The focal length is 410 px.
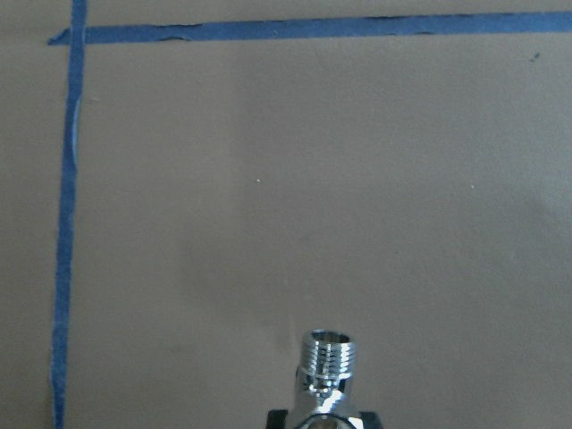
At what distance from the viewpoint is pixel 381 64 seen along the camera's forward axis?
211 mm

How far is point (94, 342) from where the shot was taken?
0.23 meters

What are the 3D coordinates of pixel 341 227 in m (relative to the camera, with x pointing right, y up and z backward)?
(0.028, -0.007, -0.211)

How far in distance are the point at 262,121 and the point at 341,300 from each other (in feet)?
0.34

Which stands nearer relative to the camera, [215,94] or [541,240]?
[541,240]

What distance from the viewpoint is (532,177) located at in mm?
200

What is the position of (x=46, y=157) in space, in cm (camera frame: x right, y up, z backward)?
(-13.6, 3.1, -23.4)

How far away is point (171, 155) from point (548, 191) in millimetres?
192

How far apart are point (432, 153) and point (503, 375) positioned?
11.3 cm

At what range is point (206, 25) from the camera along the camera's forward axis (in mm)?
224

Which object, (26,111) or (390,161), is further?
(26,111)

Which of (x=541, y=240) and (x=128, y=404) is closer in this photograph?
(x=541, y=240)

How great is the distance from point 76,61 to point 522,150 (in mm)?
243

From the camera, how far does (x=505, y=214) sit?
201mm

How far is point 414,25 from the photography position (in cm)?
21.0

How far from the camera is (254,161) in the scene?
21.8cm

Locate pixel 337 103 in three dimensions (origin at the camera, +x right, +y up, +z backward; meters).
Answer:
(0.026, 0.057, -0.214)

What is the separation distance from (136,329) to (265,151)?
11.9 centimetres

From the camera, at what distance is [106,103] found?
23.1cm

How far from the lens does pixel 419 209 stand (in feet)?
0.68

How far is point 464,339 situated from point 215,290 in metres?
0.13
